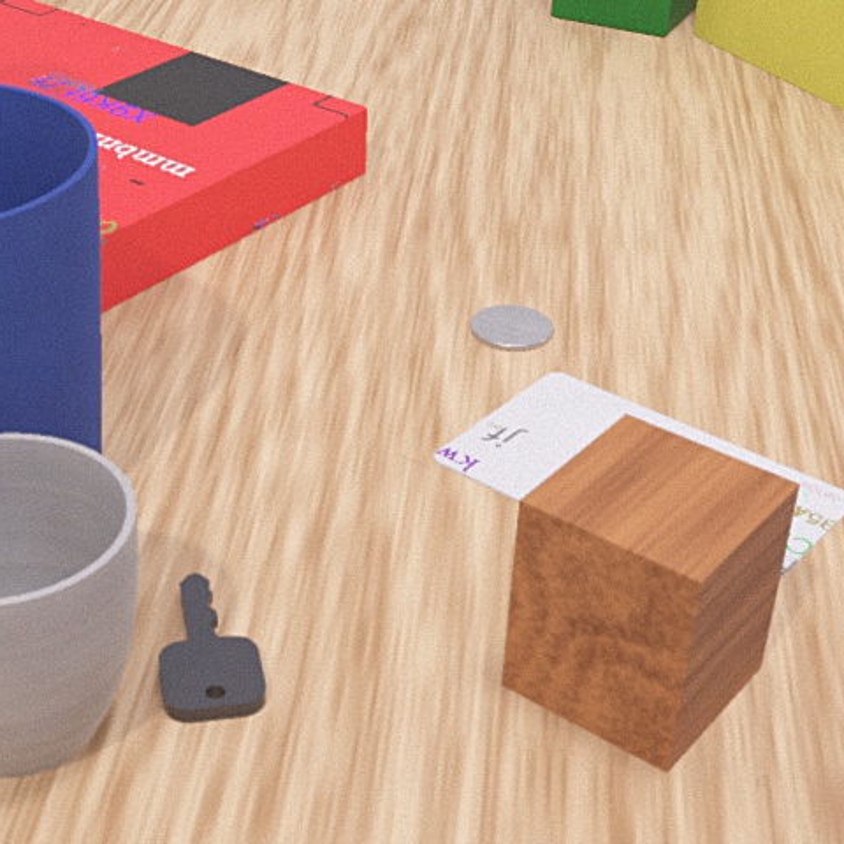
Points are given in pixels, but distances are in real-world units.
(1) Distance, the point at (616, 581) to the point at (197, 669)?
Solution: Around 8.7 cm.
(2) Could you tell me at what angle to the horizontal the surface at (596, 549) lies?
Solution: Around 90 degrees.
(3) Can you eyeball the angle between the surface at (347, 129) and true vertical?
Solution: Around 1 degree.
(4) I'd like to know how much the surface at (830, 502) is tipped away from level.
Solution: Around 0 degrees.
